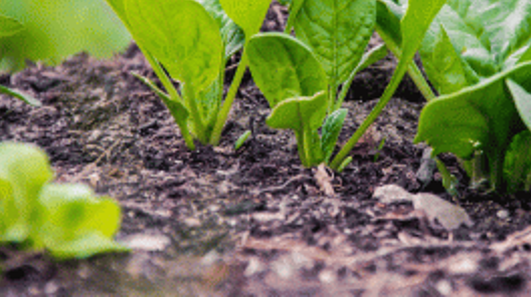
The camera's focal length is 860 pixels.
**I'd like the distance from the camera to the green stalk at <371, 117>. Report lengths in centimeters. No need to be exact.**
33 centimeters

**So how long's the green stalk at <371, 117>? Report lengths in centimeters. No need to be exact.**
5 centimeters

